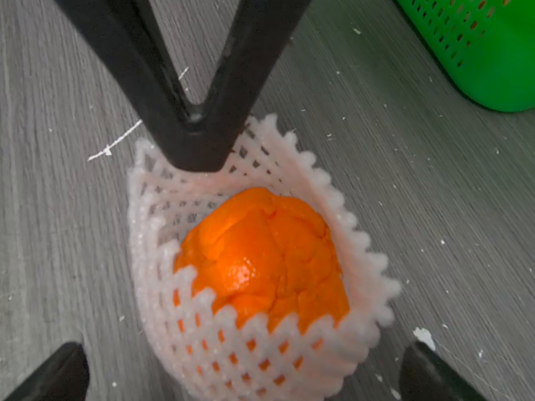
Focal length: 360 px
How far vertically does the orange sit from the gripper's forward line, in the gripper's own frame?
Up 13 mm
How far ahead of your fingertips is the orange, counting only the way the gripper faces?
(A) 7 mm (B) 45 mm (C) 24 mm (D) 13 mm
C
